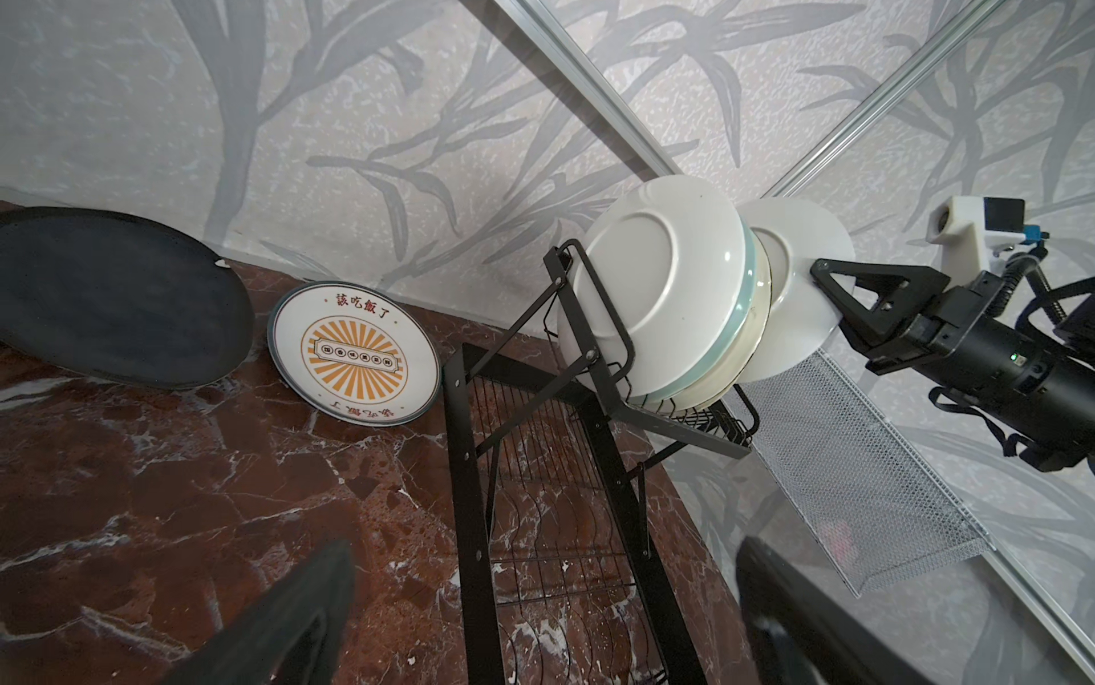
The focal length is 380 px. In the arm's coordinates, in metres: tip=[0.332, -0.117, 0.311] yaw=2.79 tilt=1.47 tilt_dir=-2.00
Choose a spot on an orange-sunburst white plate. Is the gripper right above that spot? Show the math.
Orange-sunburst white plate: at (351, 350)
Going straight down, the gripper lands: below the picture
Gap right in the picture ≈ -0.070 m
Gap up in the picture ≈ 0.334 m
Picture right, in the arm's axes = (cos(yaw), sin(yaw)) = (cos(2.79), sin(2.79)) = (-0.939, 0.344)
Picture up, in the arm's axes = (-sin(yaw), cos(yaw)) = (-0.344, -0.939)
Move = gap right × picture right + gap up × picture up = -0.070 × (-0.939, 0.344) + 0.334 × (-0.344, -0.939) = (-0.049, -0.338) m
Goal = tip + move = (0.332, -0.117) + (-0.049, -0.338) = (0.283, -0.455) m
Length of the move = √((-0.049)² + (-0.338)²) = 0.342 m
Lined up (within 0.02 m)? 0.342 ≥ 0.02, so no
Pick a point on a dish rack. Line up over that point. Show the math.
Dish rack: at (568, 603)
Going straight down, the gripper lands: below the picture
Gap right in the picture ≈ 0.280 m
Gap up in the picture ≈ 0.170 m
Picture right, in the arm's axes = (cos(yaw), sin(yaw)) = (cos(2.79), sin(2.79)) = (-0.939, 0.344)
Picture up, in the arm's axes = (-sin(yaw), cos(yaw)) = (-0.344, -0.939)
Move = gap right × picture right + gap up × picture up = 0.280 × (-0.939, 0.344) + 0.170 × (-0.344, -0.939) = (-0.321, -0.063) m
Goal = tip + move = (0.332, -0.117) + (-0.321, -0.063) = (0.011, -0.180) m
Length of the move = √((-0.321)² + (-0.063)²) = 0.327 m
Lined up before the move (within 0.02 m)? 0.327 ≥ 0.02, so no
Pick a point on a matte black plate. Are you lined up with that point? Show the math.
Matte black plate: at (123, 305)
Going straight down, the gripper lands: below the picture
Gap right in the picture ≈ -0.241 m
Gap up in the picture ≈ 0.246 m
Picture right, in the arm's axes = (cos(yaw), sin(yaw)) = (cos(2.79), sin(2.79)) = (-0.939, 0.344)
Picture up, in the arm's axes = (-sin(yaw), cos(yaw)) = (-0.344, -0.939)
Move = gap right × picture right + gap up × picture up = -0.241 × (-0.939, 0.344) + 0.246 × (-0.344, -0.939) = (0.142, -0.314) m
Goal = tip + move = (0.332, -0.117) + (0.142, -0.314) = (0.474, -0.431) m
Length of the move = √(0.142² + (-0.314)²) = 0.345 m
Lined up (within 0.02 m)? 0.345 ≥ 0.02, so no
